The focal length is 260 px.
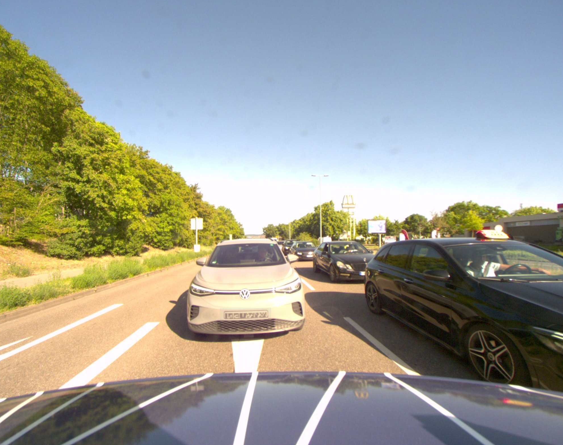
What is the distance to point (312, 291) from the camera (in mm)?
8280

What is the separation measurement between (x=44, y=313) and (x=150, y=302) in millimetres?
2512

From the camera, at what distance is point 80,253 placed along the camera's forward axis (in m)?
14.0

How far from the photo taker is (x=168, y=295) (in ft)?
26.1

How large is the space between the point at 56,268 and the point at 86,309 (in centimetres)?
810

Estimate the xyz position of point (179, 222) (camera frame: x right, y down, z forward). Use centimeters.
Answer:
(-1176, -3, 2827)

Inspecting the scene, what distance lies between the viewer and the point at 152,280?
11199 mm

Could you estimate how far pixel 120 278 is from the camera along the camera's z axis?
949 centimetres

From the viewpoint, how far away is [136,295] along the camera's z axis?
7950 millimetres

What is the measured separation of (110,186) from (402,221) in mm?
66622

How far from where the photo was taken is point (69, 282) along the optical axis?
879 centimetres

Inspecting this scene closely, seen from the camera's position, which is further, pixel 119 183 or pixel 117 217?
pixel 117 217

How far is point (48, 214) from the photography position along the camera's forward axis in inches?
599

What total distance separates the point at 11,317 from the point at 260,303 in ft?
19.6

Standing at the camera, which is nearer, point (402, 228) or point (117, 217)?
point (117, 217)

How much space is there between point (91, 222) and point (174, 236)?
49.9 feet

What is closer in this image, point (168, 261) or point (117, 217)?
point (168, 261)

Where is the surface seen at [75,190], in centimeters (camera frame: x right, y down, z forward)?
(-1056, -165, 1231)

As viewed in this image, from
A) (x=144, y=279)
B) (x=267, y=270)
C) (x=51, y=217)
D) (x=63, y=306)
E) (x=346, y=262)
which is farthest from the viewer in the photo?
(x=51, y=217)

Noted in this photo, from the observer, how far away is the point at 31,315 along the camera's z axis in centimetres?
542

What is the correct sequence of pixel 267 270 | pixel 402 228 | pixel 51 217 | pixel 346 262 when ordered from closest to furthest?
pixel 267 270, pixel 346 262, pixel 51 217, pixel 402 228

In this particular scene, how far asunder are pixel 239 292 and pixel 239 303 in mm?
197

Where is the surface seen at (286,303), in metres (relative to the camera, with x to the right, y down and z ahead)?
(0.05, 1.19, 3.73)
